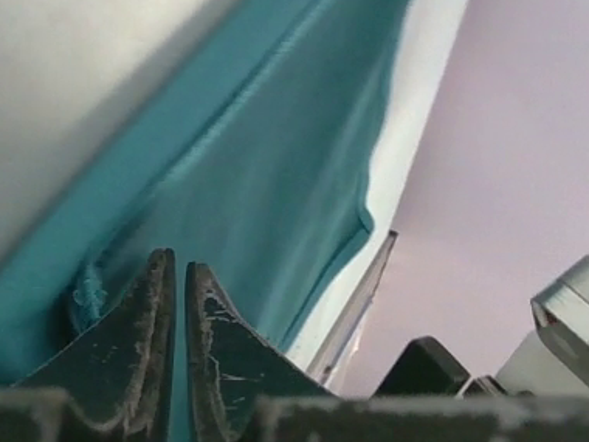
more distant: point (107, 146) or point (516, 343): point (516, 343)
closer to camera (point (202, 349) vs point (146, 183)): point (202, 349)
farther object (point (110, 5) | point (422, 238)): point (422, 238)
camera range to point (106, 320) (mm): 101
